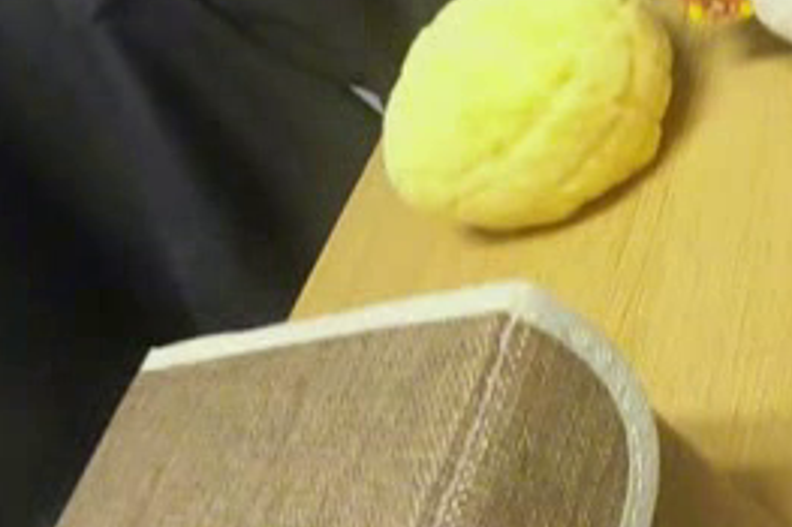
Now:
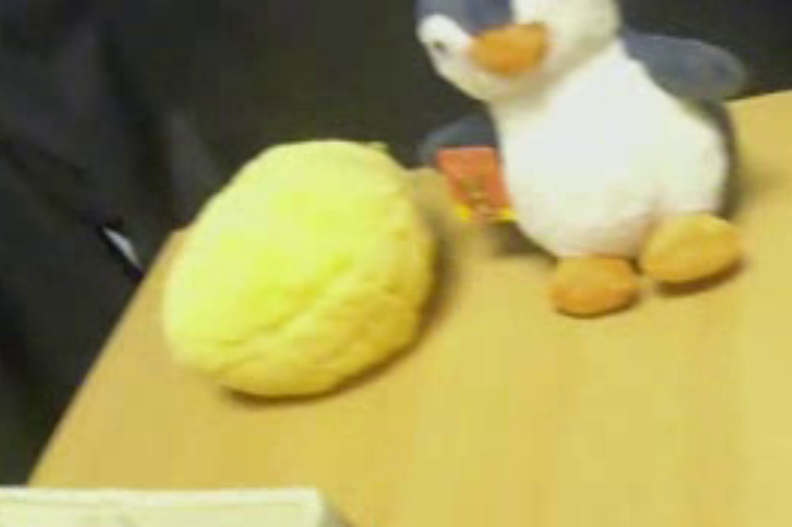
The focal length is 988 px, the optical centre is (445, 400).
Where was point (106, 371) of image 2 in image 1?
[347, 223]
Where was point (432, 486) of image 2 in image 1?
[686, 316]
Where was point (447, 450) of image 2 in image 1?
[701, 274]
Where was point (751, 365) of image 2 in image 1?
out of view
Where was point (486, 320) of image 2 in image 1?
[736, 128]
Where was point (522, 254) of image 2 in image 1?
[771, 53]
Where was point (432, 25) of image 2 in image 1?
out of view
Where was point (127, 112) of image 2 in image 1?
out of view
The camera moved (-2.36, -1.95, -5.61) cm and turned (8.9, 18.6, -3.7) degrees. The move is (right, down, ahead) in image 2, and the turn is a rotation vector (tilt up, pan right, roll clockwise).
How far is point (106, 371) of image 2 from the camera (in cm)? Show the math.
In image 1: (347, 223)
Lens distortion: too large to triangulate
Depth ≈ 67.9 cm
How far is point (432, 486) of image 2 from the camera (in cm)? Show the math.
In image 1: (686, 316)
Lens distortion: too large to triangulate
Depth ≈ 47.5 cm
